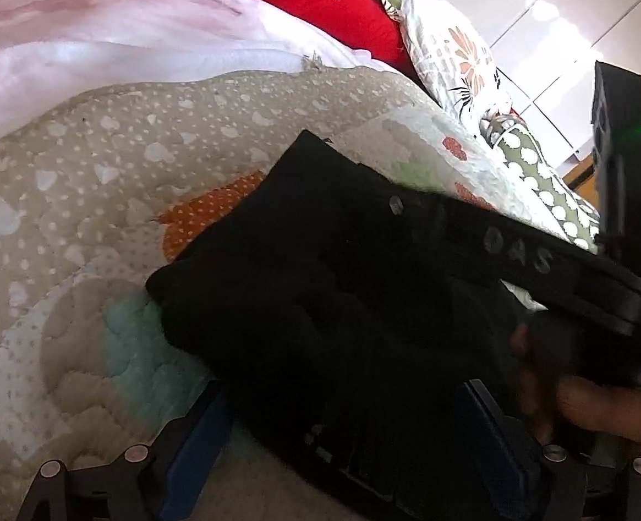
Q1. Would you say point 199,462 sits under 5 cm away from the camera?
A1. No.

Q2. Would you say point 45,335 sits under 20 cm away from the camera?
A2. Yes.

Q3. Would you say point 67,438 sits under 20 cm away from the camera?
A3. Yes.

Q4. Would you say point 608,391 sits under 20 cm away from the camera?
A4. Yes.

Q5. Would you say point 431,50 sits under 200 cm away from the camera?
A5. Yes.

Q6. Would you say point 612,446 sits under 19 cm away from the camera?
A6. Yes.

